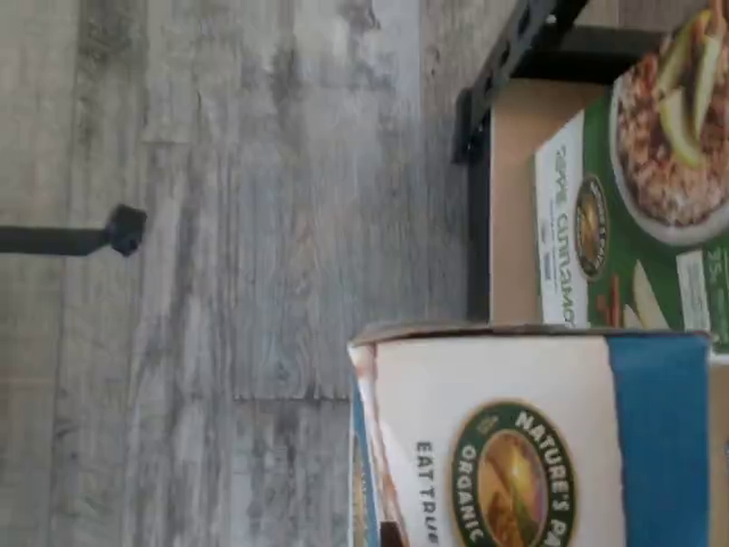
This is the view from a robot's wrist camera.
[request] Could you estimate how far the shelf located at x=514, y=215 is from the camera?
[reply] 41.7 centimeters
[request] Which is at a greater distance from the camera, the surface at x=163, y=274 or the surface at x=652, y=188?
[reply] the surface at x=163, y=274
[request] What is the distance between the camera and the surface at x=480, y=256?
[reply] 44.5 centimeters
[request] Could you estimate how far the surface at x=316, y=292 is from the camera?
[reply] 48.0 centimeters
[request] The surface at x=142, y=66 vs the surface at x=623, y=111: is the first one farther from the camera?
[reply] yes
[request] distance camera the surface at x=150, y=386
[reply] 46.4 centimeters
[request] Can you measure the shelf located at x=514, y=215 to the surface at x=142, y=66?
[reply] 28.4 centimeters
